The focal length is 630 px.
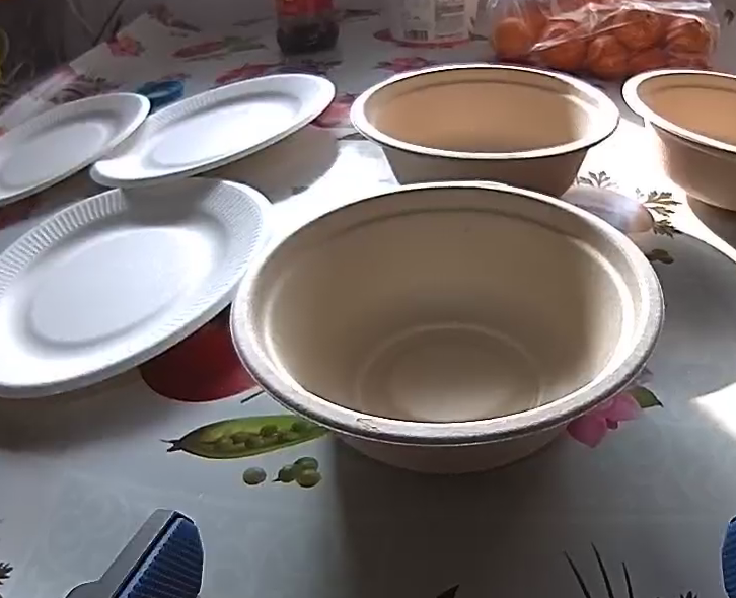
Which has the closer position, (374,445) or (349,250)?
(374,445)

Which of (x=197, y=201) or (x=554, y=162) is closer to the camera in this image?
(x=554, y=162)

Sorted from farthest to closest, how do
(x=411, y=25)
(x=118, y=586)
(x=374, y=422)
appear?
1. (x=411, y=25)
2. (x=374, y=422)
3. (x=118, y=586)

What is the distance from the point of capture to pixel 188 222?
332 millimetres

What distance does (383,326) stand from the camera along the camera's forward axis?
0.233 m

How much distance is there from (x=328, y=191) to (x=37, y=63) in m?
0.689

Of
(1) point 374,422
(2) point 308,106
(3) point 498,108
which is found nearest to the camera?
(1) point 374,422

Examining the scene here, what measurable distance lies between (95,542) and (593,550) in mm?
155

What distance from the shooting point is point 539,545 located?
0.161 meters

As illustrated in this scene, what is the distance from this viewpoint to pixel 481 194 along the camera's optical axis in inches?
9.30

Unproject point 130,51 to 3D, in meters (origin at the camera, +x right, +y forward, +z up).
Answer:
(-0.304, 0.698, 0.308)

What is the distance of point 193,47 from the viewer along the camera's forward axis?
0.716m

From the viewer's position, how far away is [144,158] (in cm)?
41.7

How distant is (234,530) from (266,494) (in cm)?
1.6

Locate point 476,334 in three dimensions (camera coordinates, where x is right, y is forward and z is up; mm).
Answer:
(41, 232, -14)

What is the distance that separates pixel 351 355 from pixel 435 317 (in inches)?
1.50

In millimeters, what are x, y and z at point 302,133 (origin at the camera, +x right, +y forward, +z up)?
(-47, 419, 114)

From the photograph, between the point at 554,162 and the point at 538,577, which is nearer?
the point at 538,577

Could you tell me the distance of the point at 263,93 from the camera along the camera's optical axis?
0.464m

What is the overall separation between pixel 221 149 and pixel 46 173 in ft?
0.512

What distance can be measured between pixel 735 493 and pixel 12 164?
536 mm

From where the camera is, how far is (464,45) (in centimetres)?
59.0

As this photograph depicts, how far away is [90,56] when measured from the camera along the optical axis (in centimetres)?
65.1
